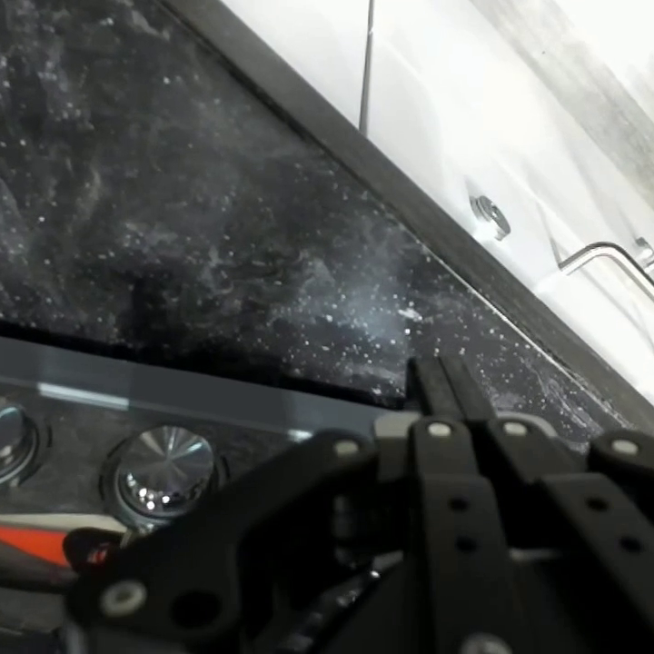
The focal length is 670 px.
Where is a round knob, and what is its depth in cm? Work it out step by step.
Position in the image: (165, 473)
Opposite edges: (131, 506), (198, 435)
Apparent size = sqrt((198 - 131)^2 + (506 - 435)^2) = 98 px
Real size ≈ 2.8 cm
Depth = focal length * real size / apparent size = 670 * 2.8 / 98 = 19.1 cm
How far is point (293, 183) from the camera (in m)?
0.19
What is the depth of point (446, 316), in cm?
22.5
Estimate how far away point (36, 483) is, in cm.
19.4
